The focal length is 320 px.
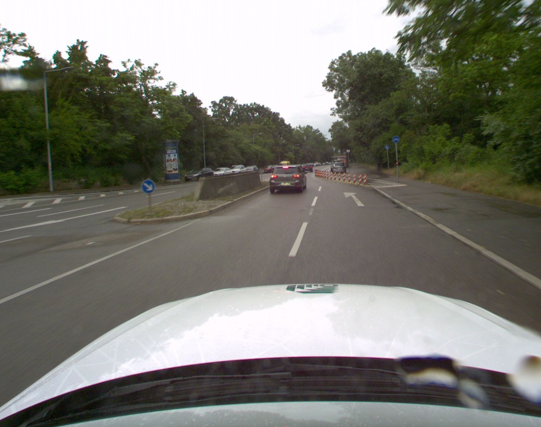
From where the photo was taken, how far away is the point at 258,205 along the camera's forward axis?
478 inches

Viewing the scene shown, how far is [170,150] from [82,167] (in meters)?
7.09

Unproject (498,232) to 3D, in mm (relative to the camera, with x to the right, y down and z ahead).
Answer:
(4555, 387, 5976)

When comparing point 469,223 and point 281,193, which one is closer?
point 469,223

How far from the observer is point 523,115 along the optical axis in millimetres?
9861

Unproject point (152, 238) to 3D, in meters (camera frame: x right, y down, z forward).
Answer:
(-2.49, 0.48, 7.40)

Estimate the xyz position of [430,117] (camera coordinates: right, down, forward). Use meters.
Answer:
(14.91, -8.65, 26.99)

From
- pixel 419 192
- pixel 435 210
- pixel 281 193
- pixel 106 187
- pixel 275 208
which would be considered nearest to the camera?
pixel 435 210

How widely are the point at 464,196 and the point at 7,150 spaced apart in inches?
1034

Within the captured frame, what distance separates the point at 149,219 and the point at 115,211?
11.5ft

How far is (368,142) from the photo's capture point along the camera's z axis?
109 feet

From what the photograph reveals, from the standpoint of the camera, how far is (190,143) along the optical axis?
42.0 m

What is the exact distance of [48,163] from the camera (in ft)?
83.0

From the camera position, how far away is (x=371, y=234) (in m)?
6.76

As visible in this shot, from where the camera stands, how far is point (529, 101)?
884cm

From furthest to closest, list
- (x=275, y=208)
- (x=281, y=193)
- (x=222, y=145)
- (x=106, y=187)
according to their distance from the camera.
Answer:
(x=222, y=145), (x=106, y=187), (x=281, y=193), (x=275, y=208)

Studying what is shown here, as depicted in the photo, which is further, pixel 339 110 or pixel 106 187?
pixel 339 110

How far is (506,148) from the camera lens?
10.3 metres

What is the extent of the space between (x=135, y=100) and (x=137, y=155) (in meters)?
6.33

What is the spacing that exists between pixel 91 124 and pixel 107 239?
2133 centimetres

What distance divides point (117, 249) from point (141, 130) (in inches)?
1083

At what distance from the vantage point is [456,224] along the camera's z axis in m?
6.99

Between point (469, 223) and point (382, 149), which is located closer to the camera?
point (469, 223)
